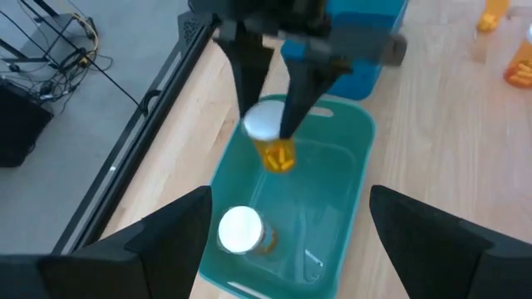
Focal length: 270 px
The white-capped orange medicine bottle located at (276, 149) vs. the teal bin located at (303, 199): which is closer to the gripper fingertips?
1) the white-capped orange medicine bottle 2) the teal bin
1
Which side should the gripper move toward to increase its distance from the blue bin located at (374, 12)?
1) right 2) left
2
To drag the white-capped orange medicine bottle located at (276, 149) across to the blue bin located at (374, 12), does it go up or down in the image?
1) down 2) up
2
